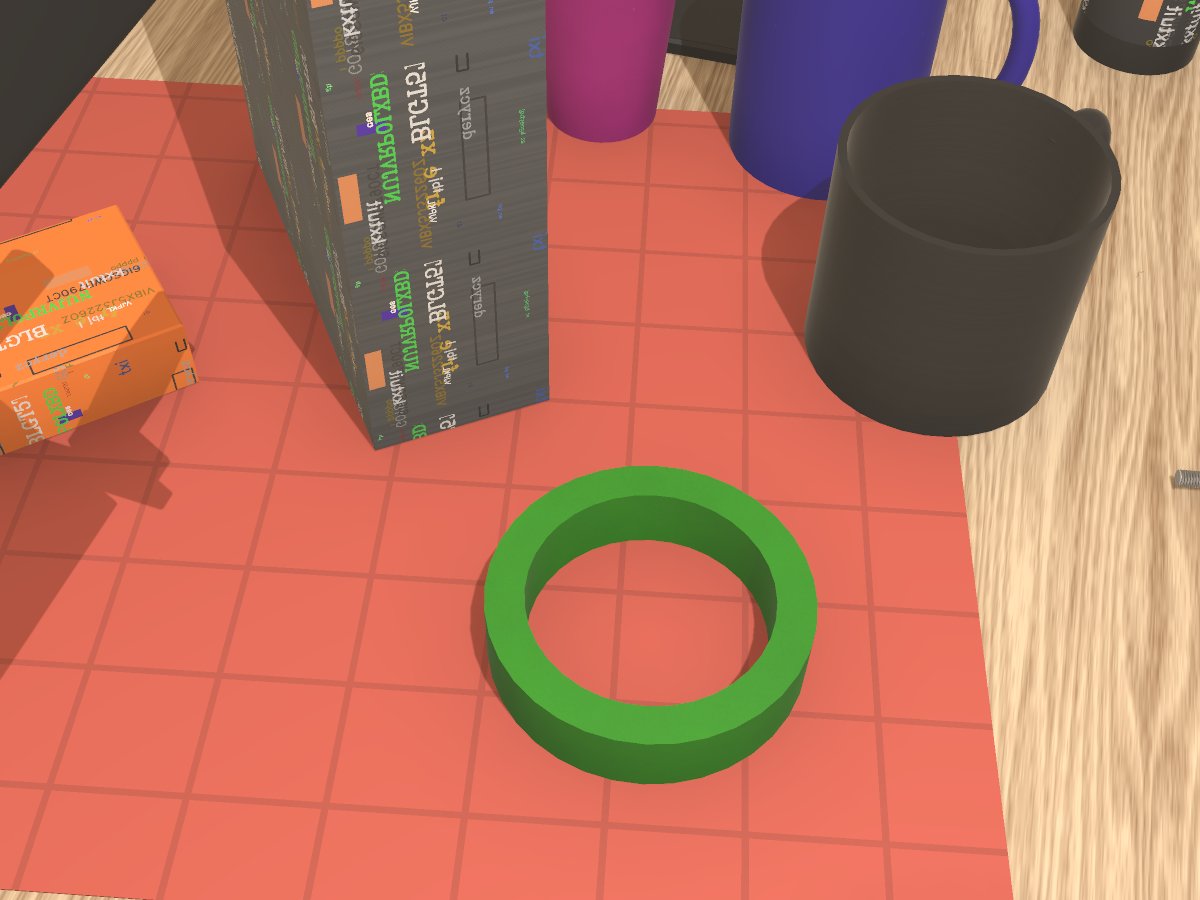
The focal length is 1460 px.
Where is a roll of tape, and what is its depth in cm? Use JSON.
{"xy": [632, 729], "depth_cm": 40.9}
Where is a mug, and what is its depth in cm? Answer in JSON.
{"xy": [942, 301], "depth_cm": 46.4}
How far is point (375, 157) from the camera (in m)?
0.41
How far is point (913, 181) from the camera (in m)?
0.54
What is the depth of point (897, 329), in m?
0.48
